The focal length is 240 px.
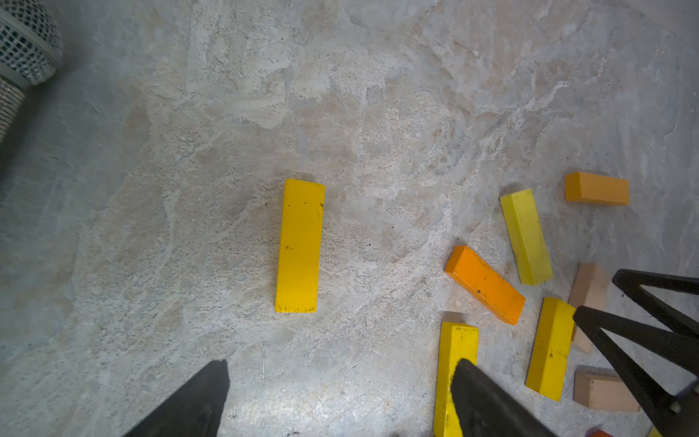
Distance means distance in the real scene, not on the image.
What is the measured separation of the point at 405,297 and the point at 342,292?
5.7 cm

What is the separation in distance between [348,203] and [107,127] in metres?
0.168

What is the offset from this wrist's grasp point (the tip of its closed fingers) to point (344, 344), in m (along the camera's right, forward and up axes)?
(0.004, 0.095, -0.034)

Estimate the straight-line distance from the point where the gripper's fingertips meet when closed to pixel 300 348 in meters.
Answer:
0.096

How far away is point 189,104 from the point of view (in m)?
0.171

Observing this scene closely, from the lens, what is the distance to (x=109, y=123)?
0.157 metres

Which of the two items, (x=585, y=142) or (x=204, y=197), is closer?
(x=204, y=197)

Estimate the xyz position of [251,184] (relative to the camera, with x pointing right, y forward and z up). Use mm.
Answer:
(-65, 180, 31)

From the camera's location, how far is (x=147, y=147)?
162 mm

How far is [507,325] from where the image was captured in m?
0.241

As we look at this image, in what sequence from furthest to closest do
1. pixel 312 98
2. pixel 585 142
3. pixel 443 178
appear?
1. pixel 585 142
2. pixel 443 178
3. pixel 312 98

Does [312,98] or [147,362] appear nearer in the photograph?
[147,362]

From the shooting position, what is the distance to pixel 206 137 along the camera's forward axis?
17.3 cm

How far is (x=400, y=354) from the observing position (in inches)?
8.00

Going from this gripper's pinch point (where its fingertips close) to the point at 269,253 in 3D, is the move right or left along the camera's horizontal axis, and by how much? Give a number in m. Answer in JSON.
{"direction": "left", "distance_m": 0.052}

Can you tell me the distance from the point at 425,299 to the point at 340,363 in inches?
3.45

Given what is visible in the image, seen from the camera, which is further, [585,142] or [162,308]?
[585,142]

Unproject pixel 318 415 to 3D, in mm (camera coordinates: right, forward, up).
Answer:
(-16, 180, -128)

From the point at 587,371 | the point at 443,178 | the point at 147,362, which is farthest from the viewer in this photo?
the point at 587,371

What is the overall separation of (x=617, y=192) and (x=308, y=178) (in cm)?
36.2

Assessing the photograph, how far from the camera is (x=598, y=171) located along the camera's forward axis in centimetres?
29.9

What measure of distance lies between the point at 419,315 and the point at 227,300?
0.507 feet

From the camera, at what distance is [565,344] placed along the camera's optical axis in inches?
9.55

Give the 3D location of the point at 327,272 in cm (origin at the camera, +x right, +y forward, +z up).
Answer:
(-0.9, 19.1, -3.2)

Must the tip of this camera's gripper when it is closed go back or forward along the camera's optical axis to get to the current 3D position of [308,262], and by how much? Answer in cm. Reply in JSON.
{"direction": "forward", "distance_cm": 7.8}

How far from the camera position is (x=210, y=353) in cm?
16.4

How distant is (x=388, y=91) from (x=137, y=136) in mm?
196
